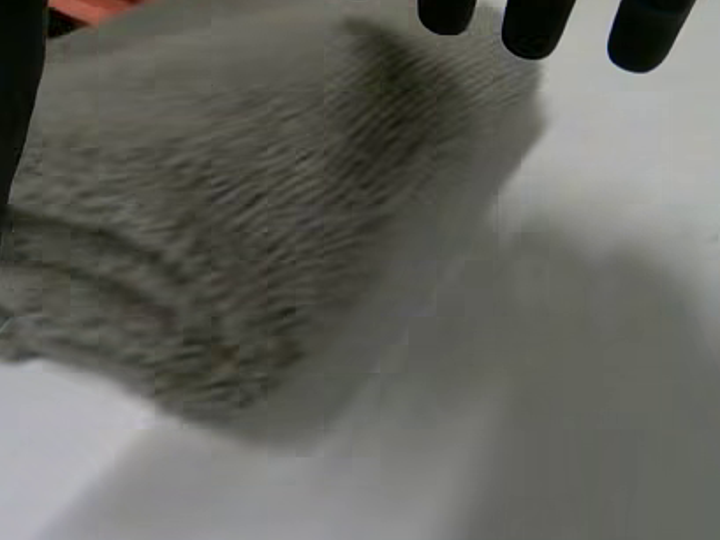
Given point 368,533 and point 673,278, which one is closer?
point 368,533

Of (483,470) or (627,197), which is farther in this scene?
(627,197)

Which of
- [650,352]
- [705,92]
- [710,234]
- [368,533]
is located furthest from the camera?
[705,92]

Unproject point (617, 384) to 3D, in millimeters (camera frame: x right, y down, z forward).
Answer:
(57, 26, 158)

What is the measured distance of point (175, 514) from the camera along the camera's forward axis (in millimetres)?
136

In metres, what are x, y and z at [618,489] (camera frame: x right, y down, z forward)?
(0.049, 0.042, 0.133)

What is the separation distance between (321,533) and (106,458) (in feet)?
0.174

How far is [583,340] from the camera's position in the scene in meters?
0.172

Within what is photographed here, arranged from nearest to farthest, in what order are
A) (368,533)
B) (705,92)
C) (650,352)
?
1. (368,533)
2. (650,352)
3. (705,92)

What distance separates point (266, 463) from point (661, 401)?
3.37 inches

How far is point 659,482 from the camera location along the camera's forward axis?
13.4cm

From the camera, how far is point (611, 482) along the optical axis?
0.135 m

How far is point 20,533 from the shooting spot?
134mm

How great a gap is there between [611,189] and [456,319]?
0.290ft

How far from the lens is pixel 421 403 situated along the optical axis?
157 mm

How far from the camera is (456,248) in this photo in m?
0.213

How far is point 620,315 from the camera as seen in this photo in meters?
0.179

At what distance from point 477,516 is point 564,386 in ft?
0.138

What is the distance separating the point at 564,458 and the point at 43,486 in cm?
10.9

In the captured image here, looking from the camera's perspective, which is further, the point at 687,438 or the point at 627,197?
the point at 627,197

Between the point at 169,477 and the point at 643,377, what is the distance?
0.107m

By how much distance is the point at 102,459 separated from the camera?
0.489ft

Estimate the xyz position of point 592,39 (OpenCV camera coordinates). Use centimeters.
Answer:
(12.5, -12.4, 38.3)
